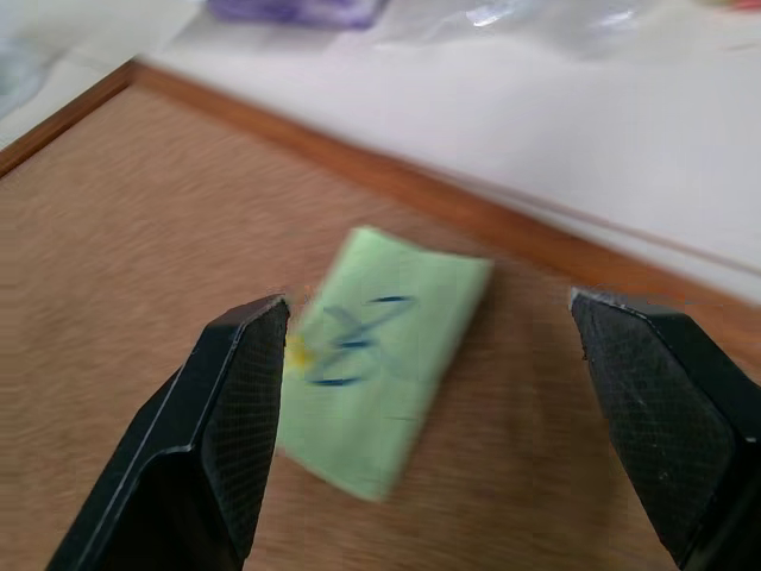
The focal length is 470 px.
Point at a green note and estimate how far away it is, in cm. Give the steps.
Pixel: (384, 324)
Edge pixels: (315, 473), (417, 248)
Size in the image = √((417 - 315)² + (473 - 248)²) = 247 px
Physical size ≈ 7.8 cm
Depth = focal length · physical size / size in the image = 470 · 7.8 / 247 = 14.8 cm
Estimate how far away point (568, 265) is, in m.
0.146
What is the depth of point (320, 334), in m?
0.149
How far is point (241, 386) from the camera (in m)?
0.071
